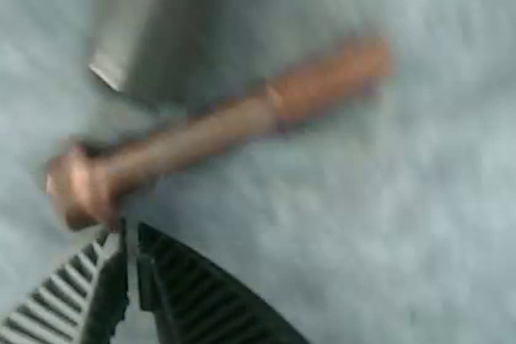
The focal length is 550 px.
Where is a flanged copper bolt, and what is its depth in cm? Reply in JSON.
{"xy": [86, 186], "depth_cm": 11.2}
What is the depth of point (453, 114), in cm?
11.8
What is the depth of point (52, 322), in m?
0.097
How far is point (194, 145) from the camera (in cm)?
11.3
